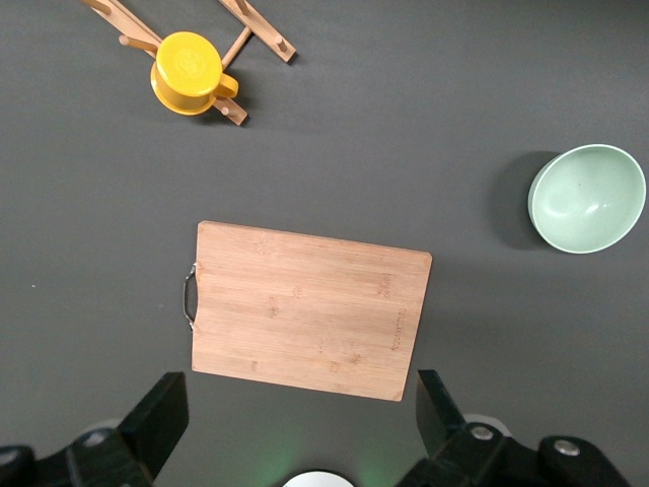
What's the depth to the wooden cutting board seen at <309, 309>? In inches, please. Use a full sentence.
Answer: From where the picture was taken, the wooden cutting board seen at <309, 309> is about 22.6 inches away.
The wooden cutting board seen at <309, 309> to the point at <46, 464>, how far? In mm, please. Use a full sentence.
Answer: Measured in 3D, the distance from the wooden cutting board seen at <309, 309> to the point at <46, 464> is 475 millimeters.
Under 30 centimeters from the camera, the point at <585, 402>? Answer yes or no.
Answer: no
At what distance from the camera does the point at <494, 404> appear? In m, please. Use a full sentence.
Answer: The camera is separated from the point at <494, 404> by 0.614 meters.
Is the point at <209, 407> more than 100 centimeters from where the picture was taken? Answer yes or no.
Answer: no
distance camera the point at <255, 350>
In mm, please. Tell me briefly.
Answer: The depth of the point at <255, 350> is 596 millimeters.
